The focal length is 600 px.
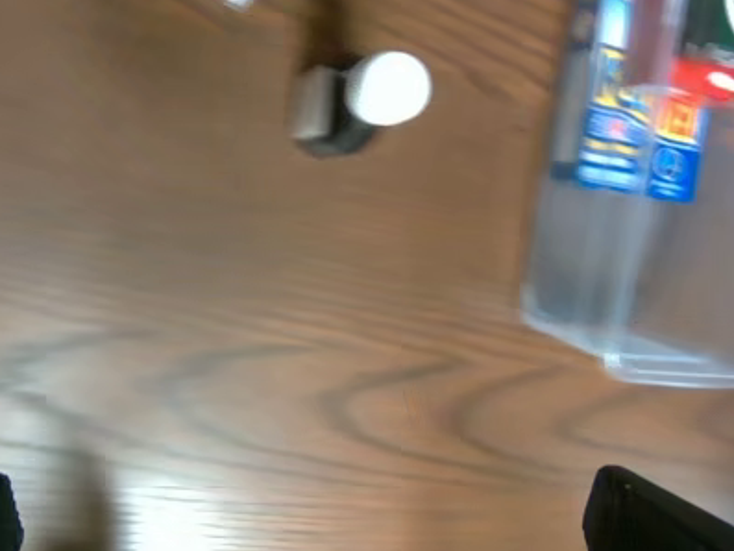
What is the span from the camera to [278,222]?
371mm

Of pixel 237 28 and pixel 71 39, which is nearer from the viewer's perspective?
pixel 71 39

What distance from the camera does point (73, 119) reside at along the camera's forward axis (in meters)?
0.32

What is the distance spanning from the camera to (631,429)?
19.81 inches

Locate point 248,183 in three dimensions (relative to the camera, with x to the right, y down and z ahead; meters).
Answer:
(-0.072, -0.056, 0.360)

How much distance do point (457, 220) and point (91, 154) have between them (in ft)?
0.78

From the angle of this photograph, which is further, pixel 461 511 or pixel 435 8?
pixel 461 511

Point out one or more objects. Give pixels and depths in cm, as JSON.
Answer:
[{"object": "container", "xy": [692, 306], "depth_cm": 47.5}, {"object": "tube", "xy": [359, 97], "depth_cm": 27.2}]

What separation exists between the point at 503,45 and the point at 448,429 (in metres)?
0.27

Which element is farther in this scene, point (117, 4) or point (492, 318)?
point (492, 318)

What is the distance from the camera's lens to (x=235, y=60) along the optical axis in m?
0.35

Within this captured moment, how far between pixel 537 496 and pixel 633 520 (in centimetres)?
42.3

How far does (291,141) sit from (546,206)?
18.6 centimetres

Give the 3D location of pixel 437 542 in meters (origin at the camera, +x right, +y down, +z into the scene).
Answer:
(0.050, 0.197, 0.448)

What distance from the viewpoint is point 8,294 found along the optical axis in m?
0.31

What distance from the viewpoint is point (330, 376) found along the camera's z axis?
397 mm

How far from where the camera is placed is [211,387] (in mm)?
367

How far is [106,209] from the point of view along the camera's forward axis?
0.33m
